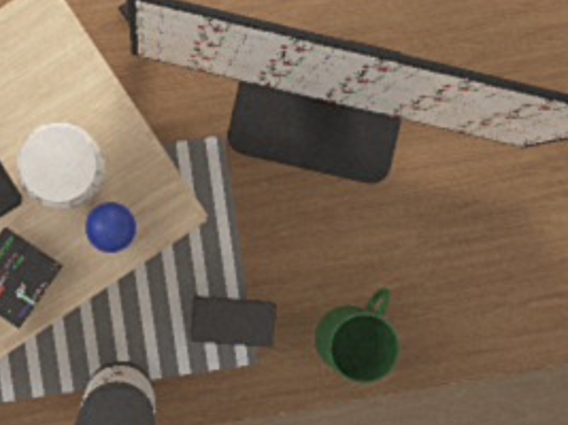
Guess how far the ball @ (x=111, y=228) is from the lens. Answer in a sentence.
The camera's distance to the ball @ (x=111, y=228) comes out to 100.8 cm.
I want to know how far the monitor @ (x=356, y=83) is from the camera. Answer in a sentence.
As far as I can tell, the monitor @ (x=356, y=83) is 103.3 cm from the camera.
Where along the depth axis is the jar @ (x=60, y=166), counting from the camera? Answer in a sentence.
As far as I can tell, the jar @ (x=60, y=166) is 96.0 cm from the camera.
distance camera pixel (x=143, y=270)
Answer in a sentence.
From where the picture was taken, pixel (x=143, y=270) is about 123.5 cm away.
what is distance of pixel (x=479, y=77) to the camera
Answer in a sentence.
In this image, the depth of pixel (x=479, y=77) is roughly 89.5 cm.
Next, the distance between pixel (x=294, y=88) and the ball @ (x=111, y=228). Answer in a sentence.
The vector from pixel (x=294, y=88) to the ball @ (x=111, y=228) has a length of 28.8 cm.
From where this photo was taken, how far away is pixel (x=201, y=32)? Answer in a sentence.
Pixel (x=201, y=32) lies at roughly 93.8 cm from the camera.
